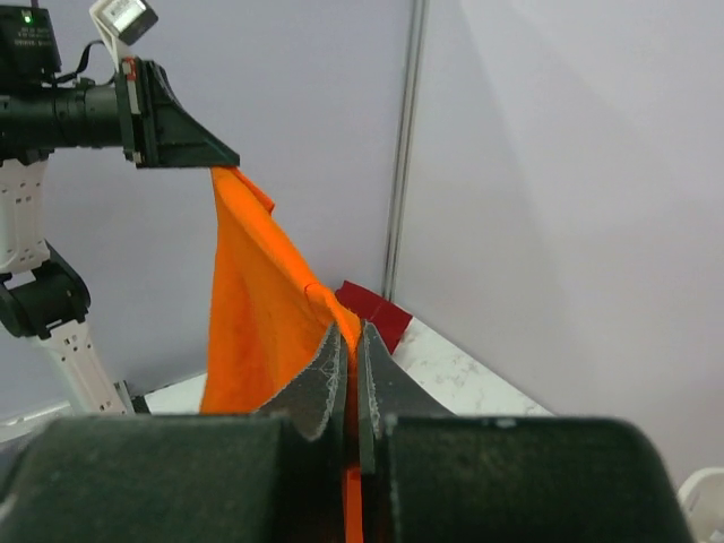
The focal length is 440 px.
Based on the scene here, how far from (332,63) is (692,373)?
0.872m

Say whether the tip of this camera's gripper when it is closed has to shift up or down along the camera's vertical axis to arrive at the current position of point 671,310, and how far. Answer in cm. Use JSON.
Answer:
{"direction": "down", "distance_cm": 4.1}

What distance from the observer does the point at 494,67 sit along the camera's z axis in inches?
34.08

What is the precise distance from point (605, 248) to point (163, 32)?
0.837 metres

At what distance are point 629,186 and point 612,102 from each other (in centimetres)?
13.8

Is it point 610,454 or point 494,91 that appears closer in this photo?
point 610,454

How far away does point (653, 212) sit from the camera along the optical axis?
2.291ft

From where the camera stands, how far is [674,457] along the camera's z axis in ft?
2.497

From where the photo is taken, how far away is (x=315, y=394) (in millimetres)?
88

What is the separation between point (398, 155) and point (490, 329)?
48.8cm

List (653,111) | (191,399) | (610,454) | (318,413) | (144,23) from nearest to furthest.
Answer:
1. (610,454)
2. (318,413)
3. (144,23)
4. (653,111)
5. (191,399)

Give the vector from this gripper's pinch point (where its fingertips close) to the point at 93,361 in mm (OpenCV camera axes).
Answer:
(-366, 102, 456)

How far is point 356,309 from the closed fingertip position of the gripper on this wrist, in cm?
96.8

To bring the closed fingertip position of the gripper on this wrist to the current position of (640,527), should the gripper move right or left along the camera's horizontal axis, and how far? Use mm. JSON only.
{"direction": "right", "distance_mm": 20}

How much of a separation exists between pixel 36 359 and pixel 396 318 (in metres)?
0.765

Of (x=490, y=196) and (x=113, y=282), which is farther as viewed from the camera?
(x=490, y=196)

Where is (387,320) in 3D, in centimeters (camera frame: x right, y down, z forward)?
(6.9, 12.0, 111.1)

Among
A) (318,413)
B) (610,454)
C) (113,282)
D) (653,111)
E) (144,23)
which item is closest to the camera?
(610,454)

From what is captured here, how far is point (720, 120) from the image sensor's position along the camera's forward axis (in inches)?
23.77

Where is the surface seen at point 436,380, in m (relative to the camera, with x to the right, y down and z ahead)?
(0.176, 0.250, 1.022)

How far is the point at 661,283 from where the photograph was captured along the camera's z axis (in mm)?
714

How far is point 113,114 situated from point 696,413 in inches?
36.22

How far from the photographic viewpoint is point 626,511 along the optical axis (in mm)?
30

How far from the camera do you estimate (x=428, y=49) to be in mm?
990

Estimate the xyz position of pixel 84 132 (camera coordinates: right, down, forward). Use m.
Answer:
(-0.260, -0.132, 0.413)

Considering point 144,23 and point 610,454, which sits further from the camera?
point 144,23

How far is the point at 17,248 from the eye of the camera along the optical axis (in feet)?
1.758
